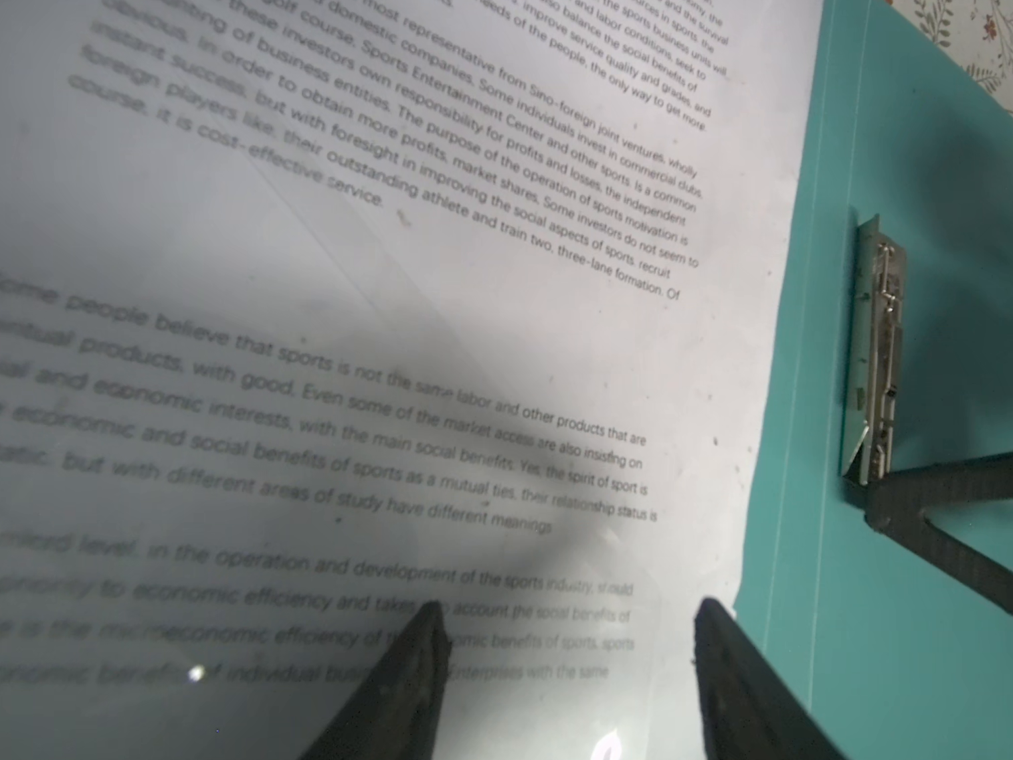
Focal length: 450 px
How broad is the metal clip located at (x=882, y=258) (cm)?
1.9 centimeters
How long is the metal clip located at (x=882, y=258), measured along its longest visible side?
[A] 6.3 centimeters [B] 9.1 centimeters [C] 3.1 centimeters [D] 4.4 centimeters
B
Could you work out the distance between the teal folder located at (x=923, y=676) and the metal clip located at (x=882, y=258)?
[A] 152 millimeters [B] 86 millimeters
A
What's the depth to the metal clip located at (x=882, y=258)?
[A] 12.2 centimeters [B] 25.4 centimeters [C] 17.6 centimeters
C
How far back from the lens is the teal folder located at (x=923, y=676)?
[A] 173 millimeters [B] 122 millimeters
A
